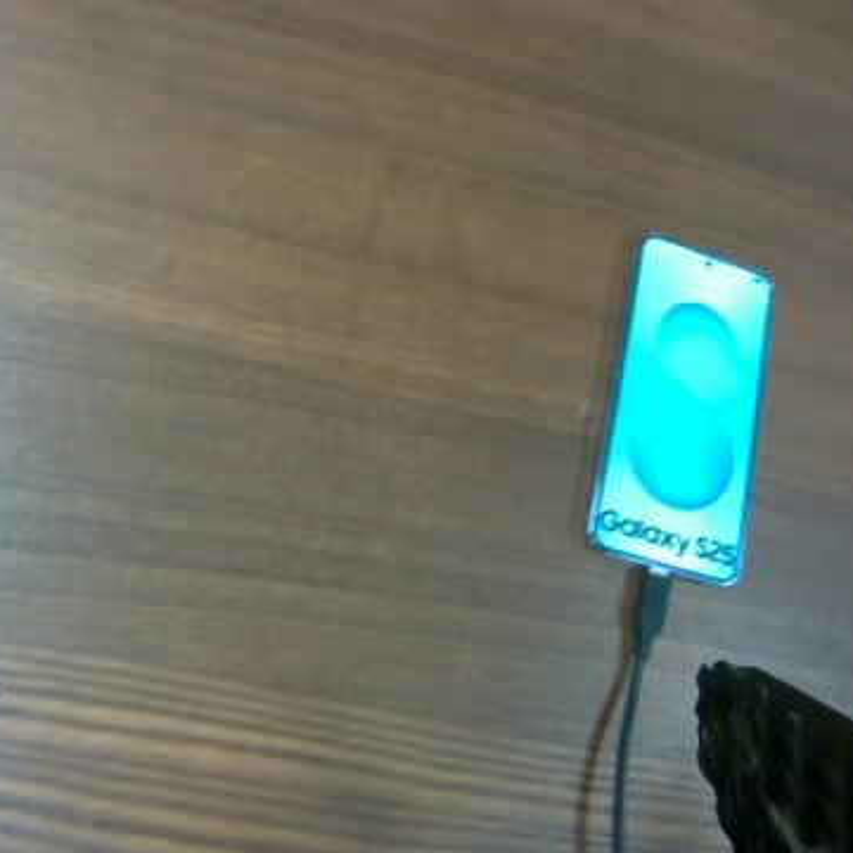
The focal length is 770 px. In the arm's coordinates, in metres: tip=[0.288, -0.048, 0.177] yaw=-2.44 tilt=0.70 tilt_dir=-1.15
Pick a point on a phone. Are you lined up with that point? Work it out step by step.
Phone: pixel (681, 430)
Going straight down, the gripper lands at: (233, 631)
Gap right in the image ≈ 0.186 m
Gap up in the image ≈ 0.084 m
Image right, in the arm's axes = (cos(yaw), sin(yaw)) = (cos(-2.44), sin(-2.44)) = (-0.764, -0.645)
Image up, in the arm's axes = (-sin(yaw), cos(yaw)) = (0.645, -0.764)
Move = gap right * image right + gap up * image up = 0.186 * (-0.764, -0.645) + 0.084 * (0.645, -0.764) = (-0.088, -0.184) m
Target = tip + move = (0.288, -0.048) + (-0.088, -0.184) = (0.200, -0.232) m
Length of the move = sqrt((-0.088)^2 + (-0.184)^2) = 0.204 m
Lined up (within 0.02 m)? 0.204 >= 0.02, so no
